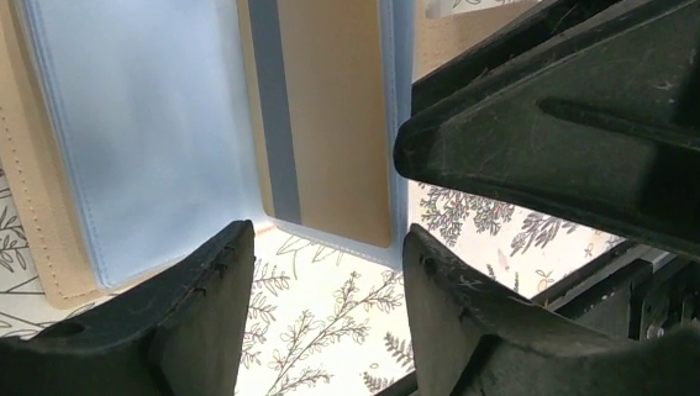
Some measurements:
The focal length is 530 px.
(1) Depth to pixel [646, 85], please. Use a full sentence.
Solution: The estimated depth of pixel [646, 85] from the camera is 11.6 centimeters.
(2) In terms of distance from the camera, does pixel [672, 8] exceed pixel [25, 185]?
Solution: no
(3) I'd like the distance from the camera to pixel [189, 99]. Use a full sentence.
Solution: The scene depth at pixel [189, 99] is 16.6 centimeters.
